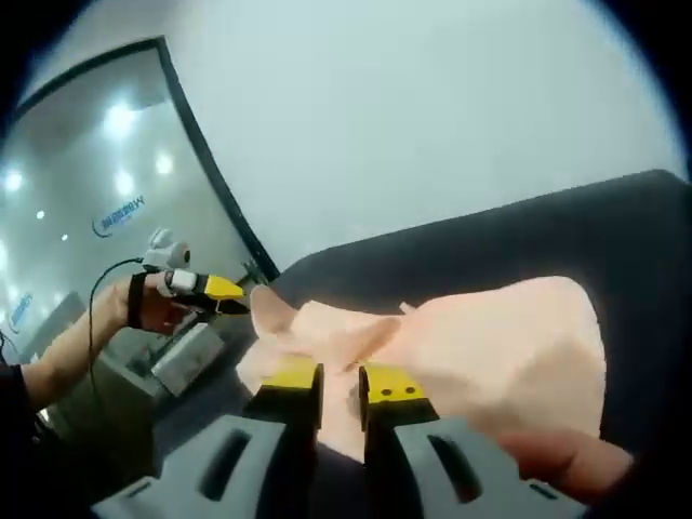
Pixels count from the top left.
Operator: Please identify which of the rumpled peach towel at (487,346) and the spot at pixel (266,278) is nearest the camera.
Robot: the rumpled peach towel at (487,346)
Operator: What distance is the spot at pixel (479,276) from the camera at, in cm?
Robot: ~24.3cm
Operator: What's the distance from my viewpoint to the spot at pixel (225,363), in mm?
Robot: ~350mm
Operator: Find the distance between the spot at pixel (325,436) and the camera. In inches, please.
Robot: ~5.9in
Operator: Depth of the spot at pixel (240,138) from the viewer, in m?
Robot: ~0.641m
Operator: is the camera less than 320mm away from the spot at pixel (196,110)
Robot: nope
